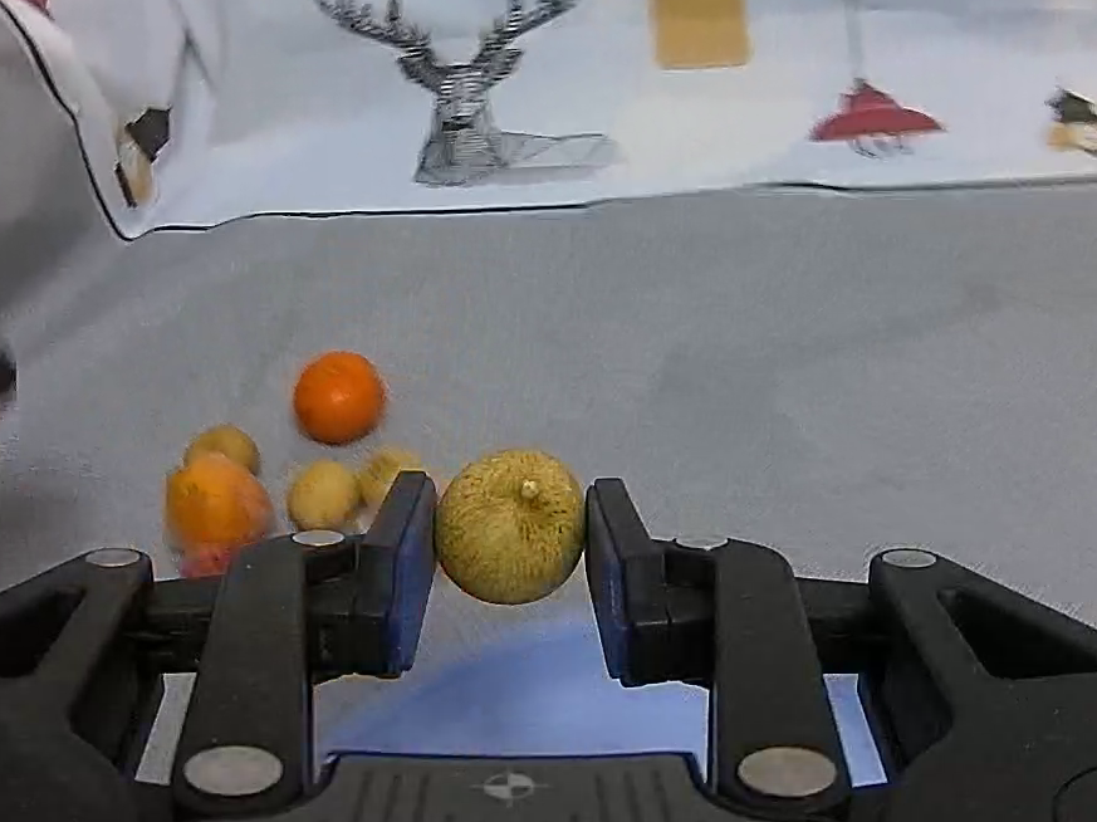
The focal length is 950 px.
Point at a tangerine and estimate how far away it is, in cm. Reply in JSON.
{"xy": [336, 402], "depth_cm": 36.9}
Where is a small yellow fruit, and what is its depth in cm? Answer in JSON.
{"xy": [322, 499], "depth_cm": 33.0}
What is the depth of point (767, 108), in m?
0.56
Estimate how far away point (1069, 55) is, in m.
0.52
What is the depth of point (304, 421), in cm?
37.5
